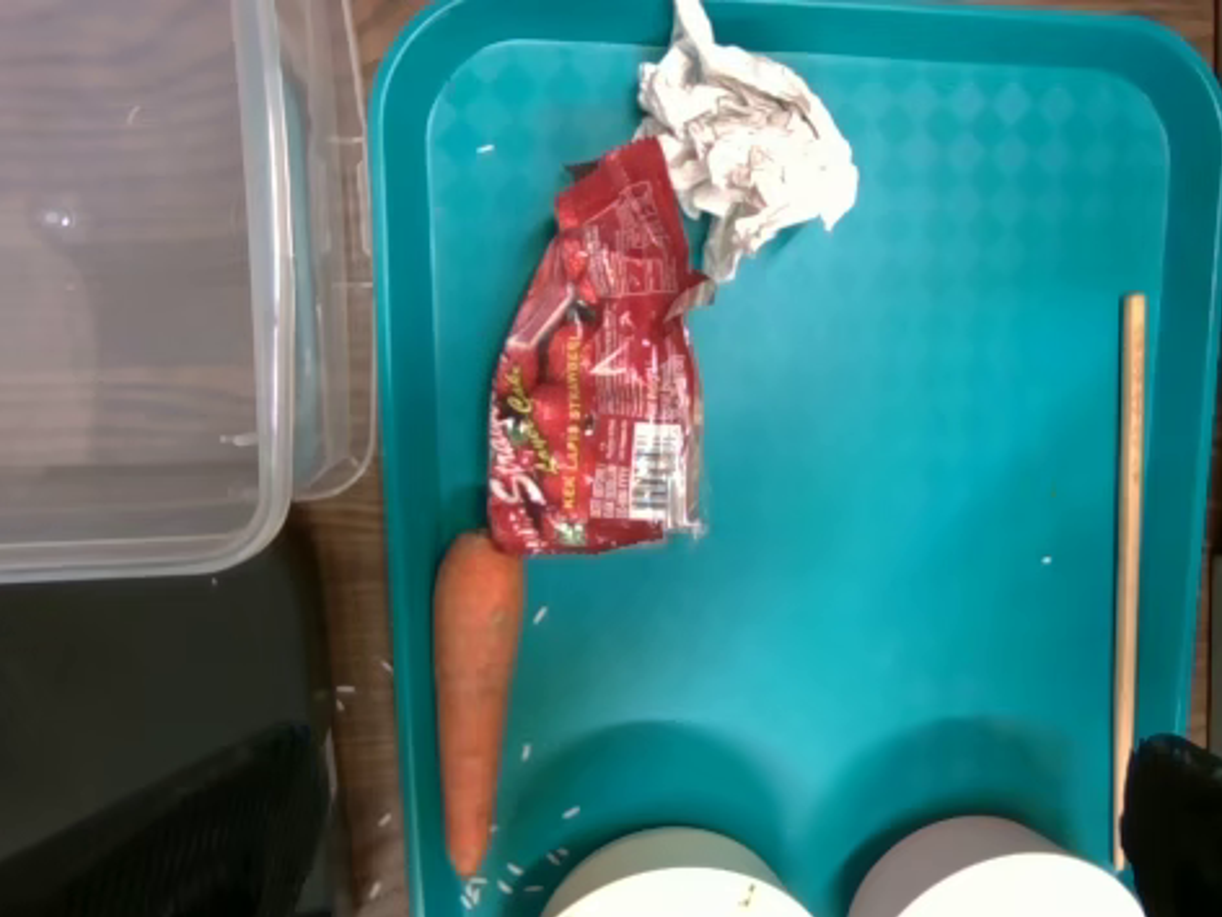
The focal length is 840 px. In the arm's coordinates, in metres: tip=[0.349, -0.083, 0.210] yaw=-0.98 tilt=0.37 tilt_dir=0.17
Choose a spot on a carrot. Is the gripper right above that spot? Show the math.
Carrot: at (480, 573)
Going straight down, the gripper lands at: (636, 499)
Offset right in the image ~ -0.052 m
Offset up in the image ~ -0.023 m
Image right, in the arm's axes = (cos(yaw), sin(yaw)) = (cos(-0.98), sin(-0.98)) = (0.557, -0.830)
Image up, in the arm's axes = (-sin(yaw), cos(yaw)) = (0.830, 0.557)
Move = offset right * image right + offset up * image up = -0.052 * (0.557, -0.830) + (-0.023) * (0.830, 0.557) = (-0.048, 0.030) m
Target = tip + move = (0.349, -0.083) + (-0.048, 0.030) = (0.301, -0.053) m
Distance to move = sqrt((-0.048)**2 + 0.030**2) = 0.057 m
Lined up (within 0.02 m)? 0.057 >= 0.02, so no
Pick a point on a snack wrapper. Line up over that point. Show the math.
Snack wrapper: at (596, 400)
Going straight down, the gripper lands at: (636, 499)
Offset right in the image ~ -0.013 m
Offset up in the image ~ 0.034 m
Image right, in the arm's axes = (cos(yaw), sin(yaw)) = (cos(-0.98), sin(-0.98)) = (0.557, -0.830)
Image up, in the arm's axes = (-sin(yaw), cos(yaw)) = (0.830, 0.557)
Move = offset right * image right + offset up * image up = -0.013 * (0.557, -0.830) + 0.034 * (0.830, 0.557) = (0.021, 0.030) m
Target = tip + move = (0.349, -0.083) + (0.021, 0.030) = (0.370, -0.053) m
Distance to move = sqrt(0.021**2 + 0.030**2) = 0.037 m
Already lined up (within 0.02 m)? 0.037 >= 0.02, so no
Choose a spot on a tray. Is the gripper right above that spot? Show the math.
Tray: at (809, 682)
Going straight down, the gripper lands at: (636, 499)
Offset right in the image ~ 0.067 m
Offset up in the image ~ -0.076 m
Image right, in the arm's axes = (cos(yaw), sin(yaw)) = (cos(-0.98), sin(-0.98)) = (0.557, -0.830)
Image up, in the arm's axes = (-sin(yaw), cos(yaw)) = (0.830, 0.557)
Move = offset right * image right + offset up * image up = 0.067 * (0.557, -0.830) + (-0.076) * (0.830, 0.557) = (-0.026, -0.098) m
Target = tip + move = (0.349, -0.083) + (-0.026, -0.098) = (0.323, -0.181) m
Distance to move = sqrt((-0.026)**2 + (-0.098)**2) = 0.101 m
Lined up (within 0.02 m)? 0.101 >= 0.02, so no
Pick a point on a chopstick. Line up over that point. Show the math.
Chopstick: at (1130, 467)
Going straight down, the gripper lands at: (636, 499)
Offset right in the image ~ 0.195 m
Offset up in the image ~ 0.007 m
Image right, in the arm's axes = (cos(yaw), sin(yaw)) = (cos(-0.98), sin(-0.98)) = (0.557, -0.830)
Image up, in the arm's axes = (-sin(yaw), cos(yaw)) = (0.830, 0.557)
Move = offset right * image right + offset up * image up = 0.195 * (0.557, -0.830) + 0.007 * (0.830, 0.557) = (0.114, -0.158) m
Target = tip + move = (0.349, -0.083) + (0.114, -0.158) = (0.463, -0.241) m
Distance to move = sqrt(0.114**2 + (-0.158)**2) = 0.195 m
Already lined up (within 0.02 m)? 0.195 >= 0.02, so no
